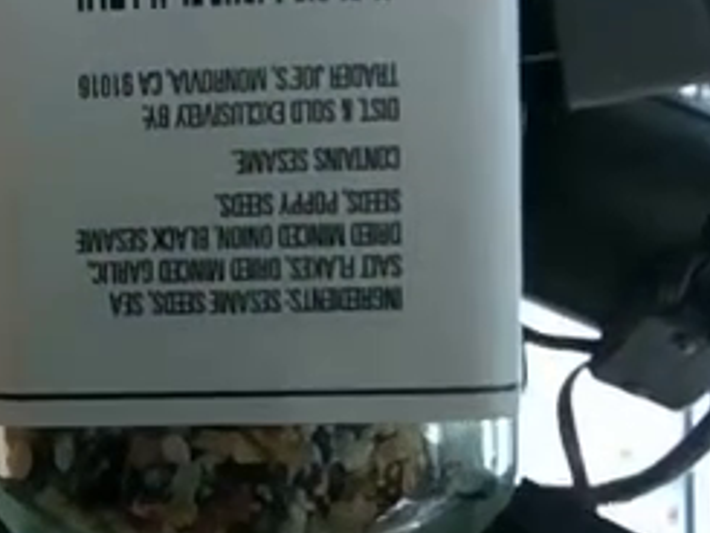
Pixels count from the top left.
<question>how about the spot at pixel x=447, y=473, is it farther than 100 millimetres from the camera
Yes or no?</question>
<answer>no</answer>
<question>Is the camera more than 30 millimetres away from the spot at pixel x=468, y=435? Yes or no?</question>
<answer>yes</answer>
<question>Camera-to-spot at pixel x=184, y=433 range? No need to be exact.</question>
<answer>Somewhere near 67 millimetres.</answer>
